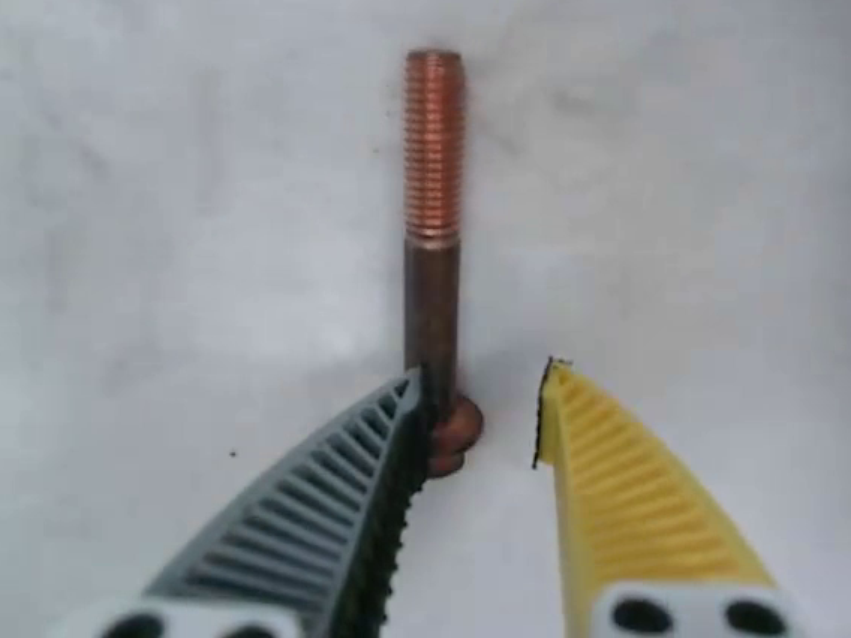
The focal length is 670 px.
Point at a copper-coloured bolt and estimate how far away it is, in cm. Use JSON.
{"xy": [433, 72], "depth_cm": 10.4}
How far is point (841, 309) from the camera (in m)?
0.127
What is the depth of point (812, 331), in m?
0.129
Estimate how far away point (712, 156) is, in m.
0.116
